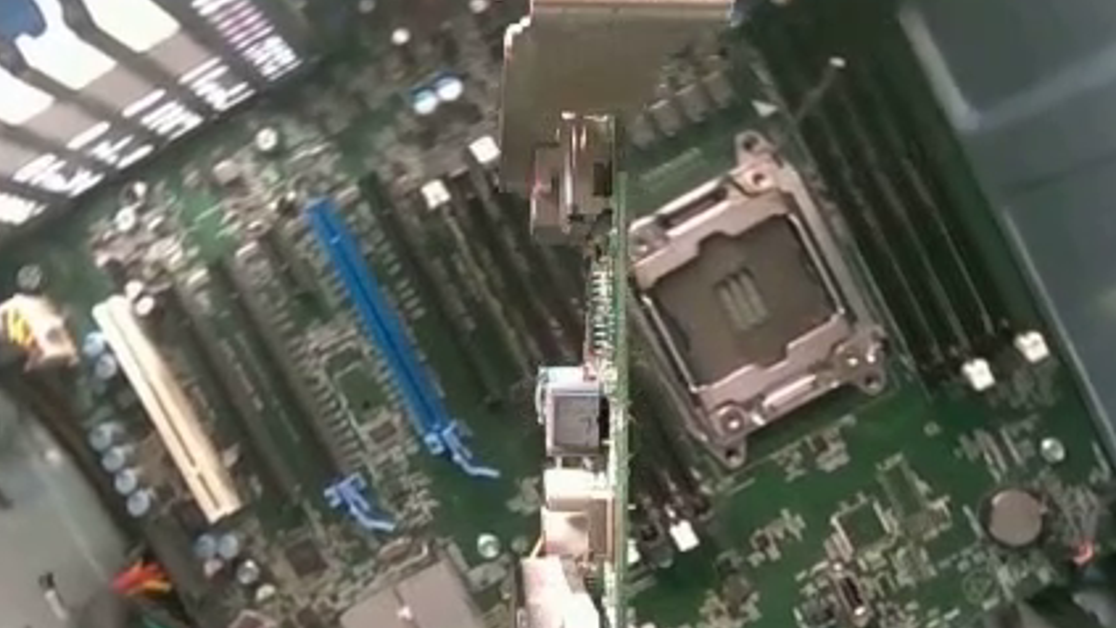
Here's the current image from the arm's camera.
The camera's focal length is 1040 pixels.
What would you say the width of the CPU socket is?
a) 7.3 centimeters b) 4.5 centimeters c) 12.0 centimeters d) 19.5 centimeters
a
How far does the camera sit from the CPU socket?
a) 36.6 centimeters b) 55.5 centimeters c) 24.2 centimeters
a
